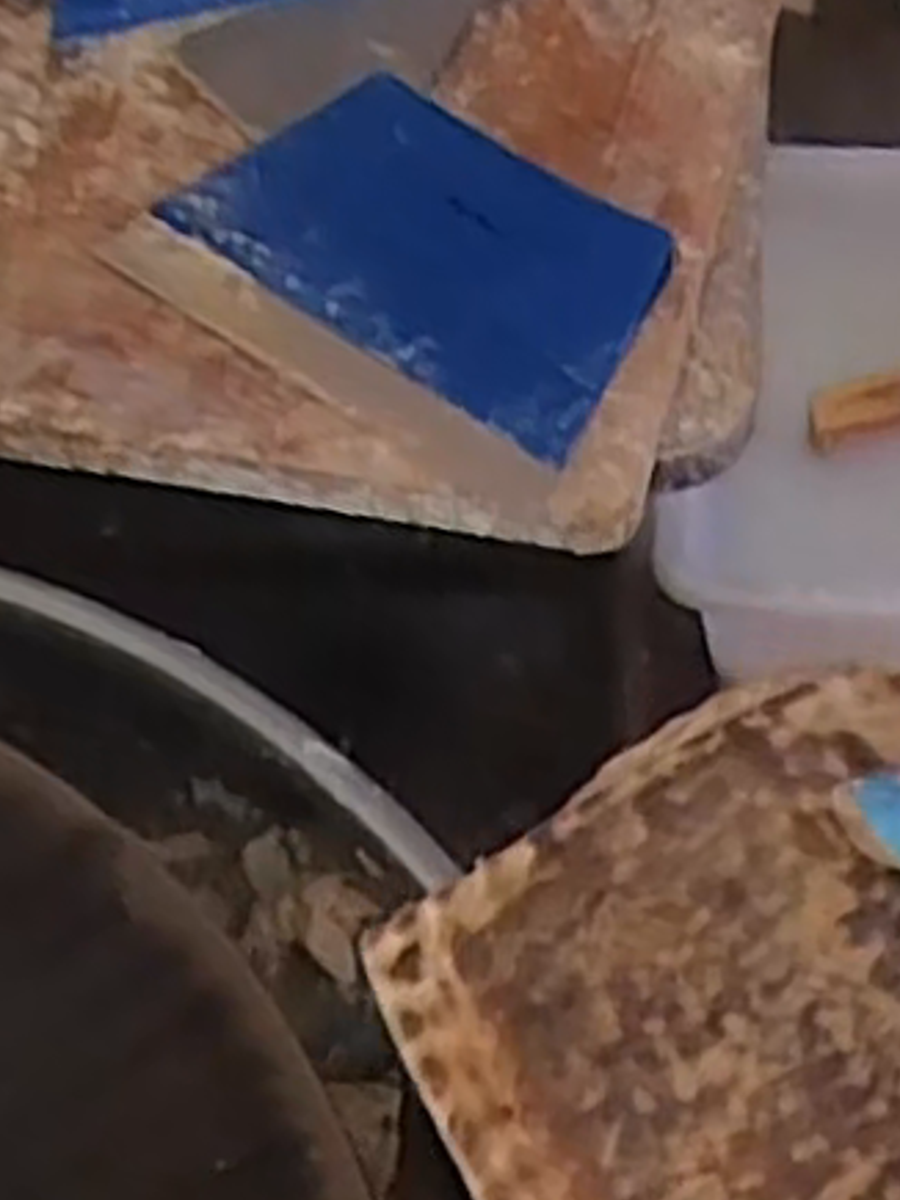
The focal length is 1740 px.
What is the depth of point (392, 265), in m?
0.61
